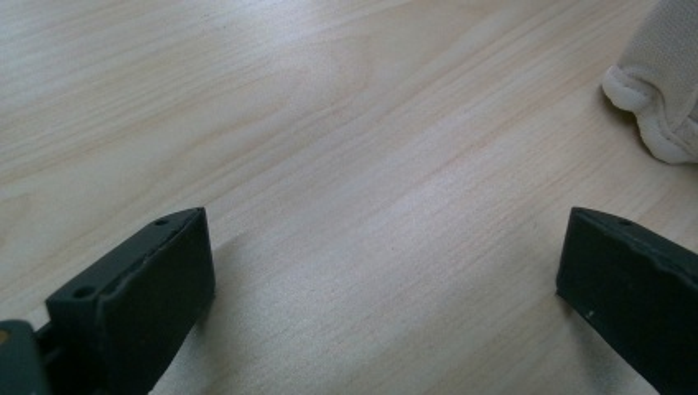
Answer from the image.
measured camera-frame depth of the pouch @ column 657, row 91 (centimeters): 11.1
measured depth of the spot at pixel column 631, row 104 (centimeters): 11.8
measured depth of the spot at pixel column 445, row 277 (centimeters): 10.2
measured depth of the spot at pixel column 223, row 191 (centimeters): 11.4
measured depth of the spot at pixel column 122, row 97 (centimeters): 13.2
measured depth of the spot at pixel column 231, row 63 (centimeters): 13.9
